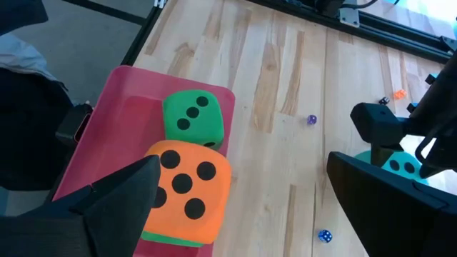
1. Coming at the bright green die at x=193, y=114 from the side nearest the gripper: is that from the left or right in the image?
Right
2. If something moved straight from the lens to each object at the same pace, which trip, to the bright green die at x=193, y=114 or the orange die at x=186, y=214, would be slower?
The bright green die
